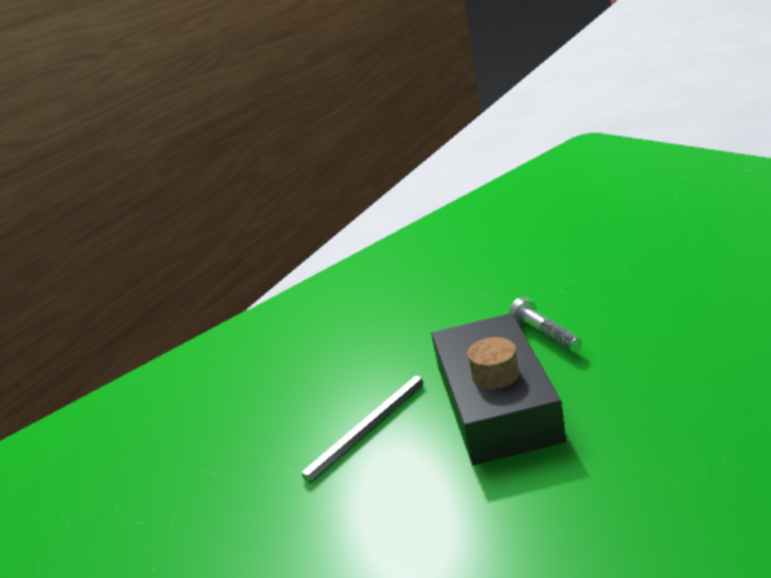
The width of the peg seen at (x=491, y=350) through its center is 2 centimeters.
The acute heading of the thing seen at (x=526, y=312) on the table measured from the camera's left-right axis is 62°.
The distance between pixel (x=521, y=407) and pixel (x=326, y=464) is 9 centimeters.
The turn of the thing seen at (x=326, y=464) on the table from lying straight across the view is 48°.
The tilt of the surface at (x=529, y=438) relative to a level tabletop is 90°.
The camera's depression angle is 28°.
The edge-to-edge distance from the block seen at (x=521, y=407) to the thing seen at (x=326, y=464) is 1 centimeter.
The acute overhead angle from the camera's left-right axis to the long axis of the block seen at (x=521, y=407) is 82°.
